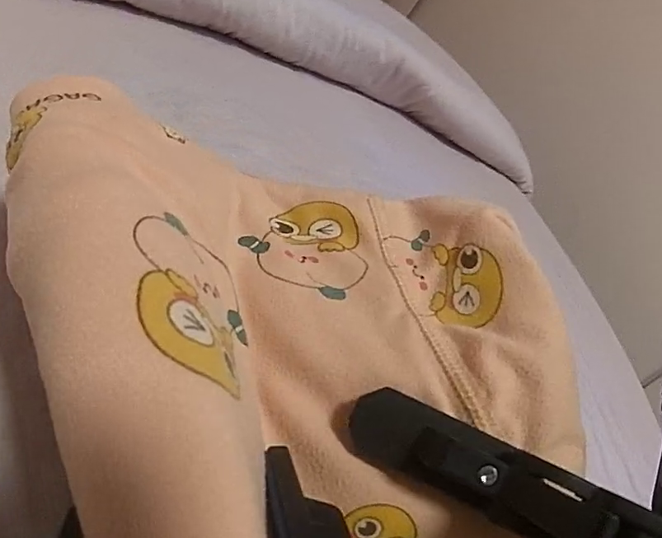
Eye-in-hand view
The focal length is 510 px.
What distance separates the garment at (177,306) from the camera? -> That's 9.4 cm.
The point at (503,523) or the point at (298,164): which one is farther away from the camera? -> The farther one is the point at (298,164).
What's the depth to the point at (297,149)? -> I'd estimate 33.3 cm.
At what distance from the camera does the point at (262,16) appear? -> Approximately 39.3 cm.
